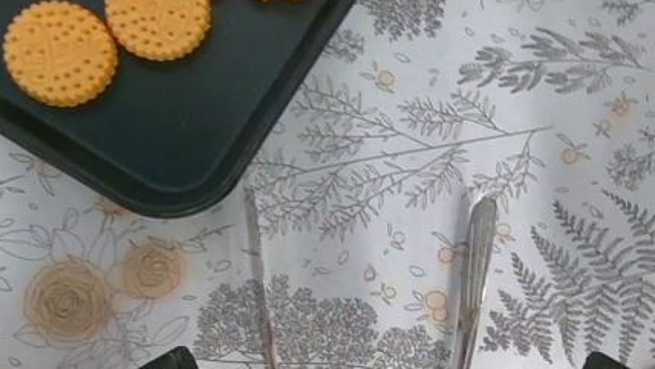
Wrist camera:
For someone being photographed and looking back at this camera, is the cookies on their right or left?
A: left
B: right
=> B
Would cropping away the right half of the photo leave the cookies in it?
A: yes
B: no
=> A
Suppose someone pokes the tray near (x=210, y=104) so it slides right in the picture; does it go away from the centre or toward the centre of the frame?
A: away from the centre
B: toward the centre
=> B
